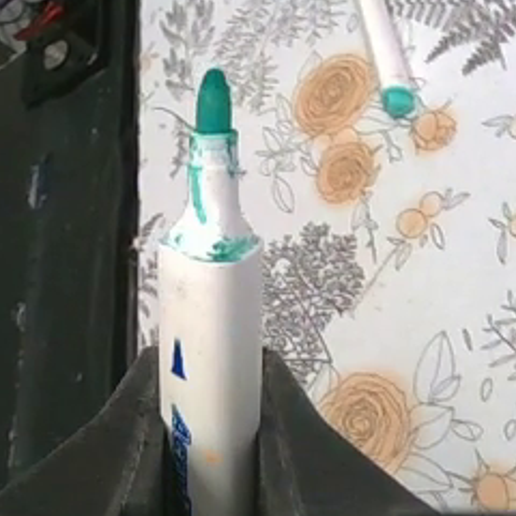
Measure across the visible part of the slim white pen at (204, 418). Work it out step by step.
Actual size ≈ 1.2 cm
Endpoints: (164, 418), (259, 418)
Apparent size = 259 − 164 = 95 px
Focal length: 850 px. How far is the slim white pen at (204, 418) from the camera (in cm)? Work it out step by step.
Depth = focal length × actual size / apparent size = 850 × 1.2 / 95 = 10.7 cm
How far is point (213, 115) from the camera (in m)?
0.108
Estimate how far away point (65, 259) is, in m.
0.444
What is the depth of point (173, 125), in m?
0.428
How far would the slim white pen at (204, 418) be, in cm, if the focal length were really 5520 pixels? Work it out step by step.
Depth = focal length × actual size / apparent size = 5520 × 1.2 / 95 = 69.7 cm
